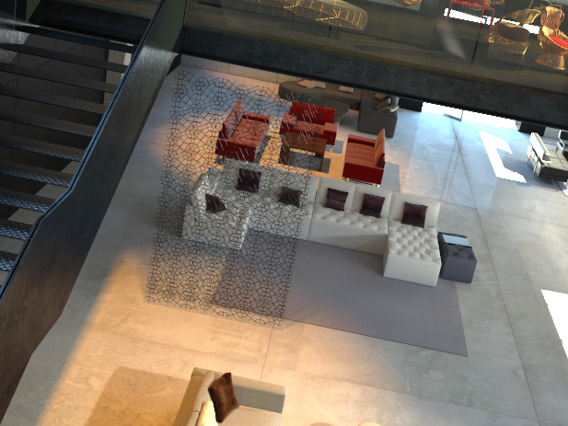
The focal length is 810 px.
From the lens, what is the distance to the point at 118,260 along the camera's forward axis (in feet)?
39.5

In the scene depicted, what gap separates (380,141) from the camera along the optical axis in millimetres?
16997

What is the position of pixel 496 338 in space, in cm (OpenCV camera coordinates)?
(309, 181, 1185)

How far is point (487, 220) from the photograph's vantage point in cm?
1598

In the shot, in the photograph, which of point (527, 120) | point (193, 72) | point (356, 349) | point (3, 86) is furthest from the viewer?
point (193, 72)

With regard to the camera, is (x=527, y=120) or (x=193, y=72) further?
(x=193, y=72)

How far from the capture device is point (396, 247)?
13.0m

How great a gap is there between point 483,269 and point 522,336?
206cm

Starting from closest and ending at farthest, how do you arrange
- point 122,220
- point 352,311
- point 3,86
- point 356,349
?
point 3,86 → point 356,349 → point 352,311 → point 122,220

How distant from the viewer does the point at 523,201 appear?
1731 cm

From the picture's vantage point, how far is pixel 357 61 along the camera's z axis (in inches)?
374

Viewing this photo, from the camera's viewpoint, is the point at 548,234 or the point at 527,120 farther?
the point at 548,234

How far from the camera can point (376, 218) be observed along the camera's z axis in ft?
45.9

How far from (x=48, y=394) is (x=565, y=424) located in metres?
6.20

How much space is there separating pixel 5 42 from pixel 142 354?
4.01 meters

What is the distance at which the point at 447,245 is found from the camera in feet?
44.1

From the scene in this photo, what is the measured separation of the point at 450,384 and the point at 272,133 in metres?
9.30

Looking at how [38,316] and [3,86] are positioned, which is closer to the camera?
[38,316]

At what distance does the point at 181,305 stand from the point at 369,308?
276 cm

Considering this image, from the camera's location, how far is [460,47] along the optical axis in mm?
13896

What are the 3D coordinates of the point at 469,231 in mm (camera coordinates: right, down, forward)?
(3513, 343, 15309)

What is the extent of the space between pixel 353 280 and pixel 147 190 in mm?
4189

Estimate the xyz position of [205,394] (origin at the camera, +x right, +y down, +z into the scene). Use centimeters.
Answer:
(-79, 183, 842)
